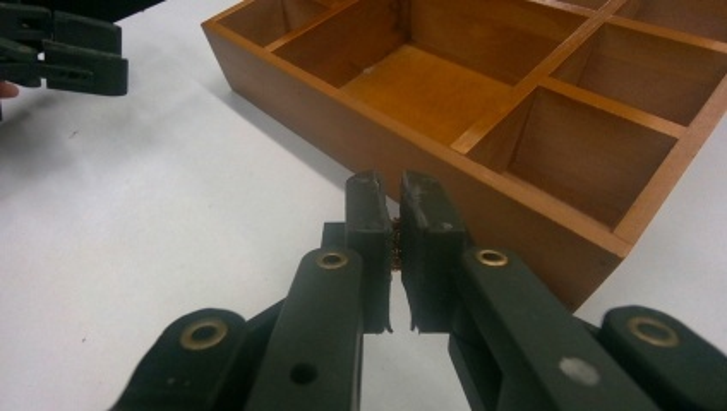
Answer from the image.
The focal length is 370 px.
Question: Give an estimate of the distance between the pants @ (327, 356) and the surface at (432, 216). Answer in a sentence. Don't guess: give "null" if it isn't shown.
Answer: null

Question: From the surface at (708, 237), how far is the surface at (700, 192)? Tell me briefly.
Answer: About 2.6 cm apart.

